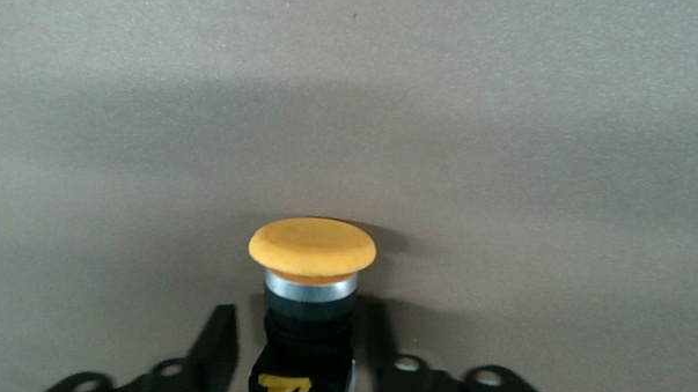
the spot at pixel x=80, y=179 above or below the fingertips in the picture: above
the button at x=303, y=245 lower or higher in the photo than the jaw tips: higher
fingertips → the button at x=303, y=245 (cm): 4.7
